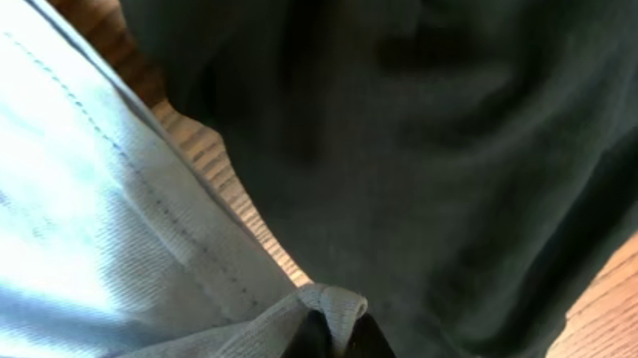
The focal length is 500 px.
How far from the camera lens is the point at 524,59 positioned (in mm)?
130

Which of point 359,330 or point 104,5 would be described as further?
point 104,5

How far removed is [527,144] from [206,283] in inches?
4.21

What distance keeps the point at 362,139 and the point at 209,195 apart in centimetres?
5.1

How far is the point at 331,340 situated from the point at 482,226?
0.310ft

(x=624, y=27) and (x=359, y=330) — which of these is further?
(x=624, y=27)

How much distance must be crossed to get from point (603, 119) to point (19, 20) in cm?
15.8

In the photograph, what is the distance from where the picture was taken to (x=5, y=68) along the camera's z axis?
0.136 m

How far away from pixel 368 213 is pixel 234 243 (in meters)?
0.043

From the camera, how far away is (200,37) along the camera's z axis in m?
0.119

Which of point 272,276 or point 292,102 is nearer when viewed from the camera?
point 292,102

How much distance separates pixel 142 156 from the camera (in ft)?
0.484

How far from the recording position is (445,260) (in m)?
0.170

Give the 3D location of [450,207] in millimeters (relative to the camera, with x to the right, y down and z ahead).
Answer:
(42, 9, 159)

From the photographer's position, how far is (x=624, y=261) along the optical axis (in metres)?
0.197

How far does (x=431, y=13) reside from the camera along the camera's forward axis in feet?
0.422

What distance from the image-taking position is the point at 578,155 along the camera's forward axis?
0.140 m

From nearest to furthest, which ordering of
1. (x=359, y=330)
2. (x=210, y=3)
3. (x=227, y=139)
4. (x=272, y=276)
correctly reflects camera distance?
(x=359, y=330) → (x=210, y=3) → (x=227, y=139) → (x=272, y=276)

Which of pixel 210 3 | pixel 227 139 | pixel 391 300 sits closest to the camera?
pixel 210 3

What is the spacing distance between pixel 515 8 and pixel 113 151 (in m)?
0.119

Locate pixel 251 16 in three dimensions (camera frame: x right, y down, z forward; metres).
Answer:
(-0.016, -0.039, 0.118)

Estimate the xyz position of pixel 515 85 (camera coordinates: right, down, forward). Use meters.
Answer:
(0.053, -0.025, 0.133)

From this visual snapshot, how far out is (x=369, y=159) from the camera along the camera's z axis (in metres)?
0.142
